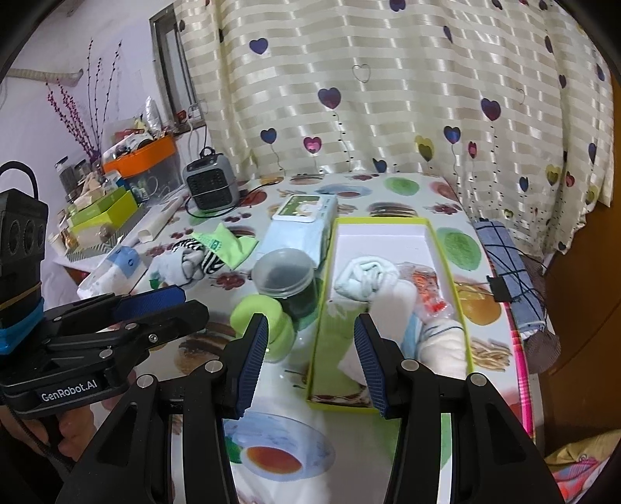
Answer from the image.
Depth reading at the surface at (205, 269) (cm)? I'd say 35.5 cm.
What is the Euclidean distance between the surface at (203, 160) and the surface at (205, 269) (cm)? They're about 27.2 cm apart.
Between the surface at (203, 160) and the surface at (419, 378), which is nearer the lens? It's the surface at (419, 378).
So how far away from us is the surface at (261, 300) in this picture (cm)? Maybe 23.1 cm.
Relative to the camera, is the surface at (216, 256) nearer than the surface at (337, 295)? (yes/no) No
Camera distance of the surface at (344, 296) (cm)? Roughly 27.0 cm from the viewpoint.
